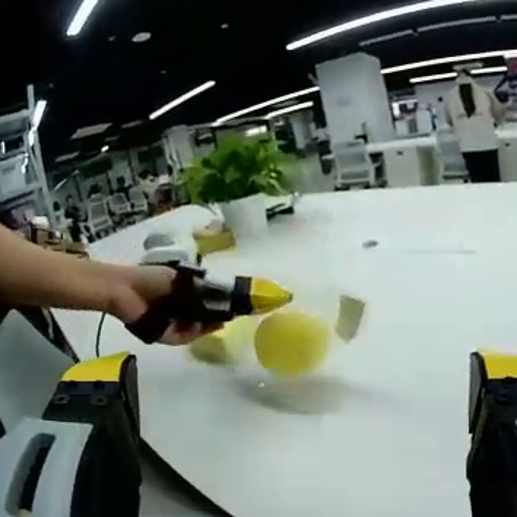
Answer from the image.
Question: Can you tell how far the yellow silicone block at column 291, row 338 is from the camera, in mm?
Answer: 310 mm.

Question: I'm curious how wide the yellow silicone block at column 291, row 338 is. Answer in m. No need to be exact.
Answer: 0.08 m.

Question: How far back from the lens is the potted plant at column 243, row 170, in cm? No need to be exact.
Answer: 91 cm.

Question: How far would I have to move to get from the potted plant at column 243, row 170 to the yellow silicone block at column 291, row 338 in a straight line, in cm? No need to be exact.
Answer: 68 cm.

